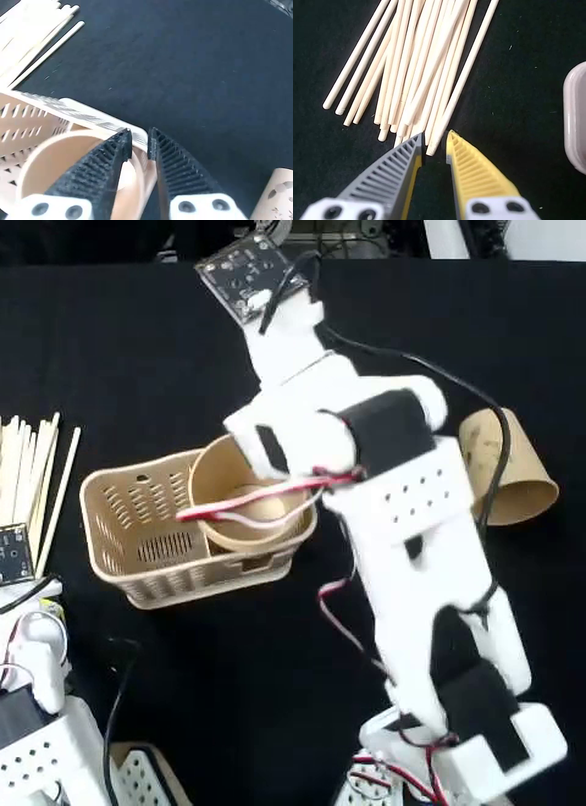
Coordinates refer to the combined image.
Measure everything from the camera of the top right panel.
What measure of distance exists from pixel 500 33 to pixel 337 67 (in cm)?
13.2

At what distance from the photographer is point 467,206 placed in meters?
0.067

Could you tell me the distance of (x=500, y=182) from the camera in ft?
0.262

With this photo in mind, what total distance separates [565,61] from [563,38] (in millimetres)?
17

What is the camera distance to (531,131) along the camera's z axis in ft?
0.452

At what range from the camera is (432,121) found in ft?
0.480

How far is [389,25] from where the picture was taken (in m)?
0.172

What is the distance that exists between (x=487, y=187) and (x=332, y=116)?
0.440ft

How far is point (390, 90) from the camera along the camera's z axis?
155mm

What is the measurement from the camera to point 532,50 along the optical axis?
14.8cm

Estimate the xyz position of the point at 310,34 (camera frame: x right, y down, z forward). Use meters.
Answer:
(-0.109, -0.065, 0.185)

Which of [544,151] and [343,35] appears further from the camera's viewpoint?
[343,35]

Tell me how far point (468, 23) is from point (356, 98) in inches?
4.07

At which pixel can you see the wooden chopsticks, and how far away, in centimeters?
(421, 69), 15.5 centimeters

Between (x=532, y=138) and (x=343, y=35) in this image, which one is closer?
(x=532, y=138)

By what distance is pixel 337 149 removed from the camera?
15.9cm

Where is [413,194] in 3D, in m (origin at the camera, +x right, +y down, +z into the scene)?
(-0.014, 0.059, 0.143)
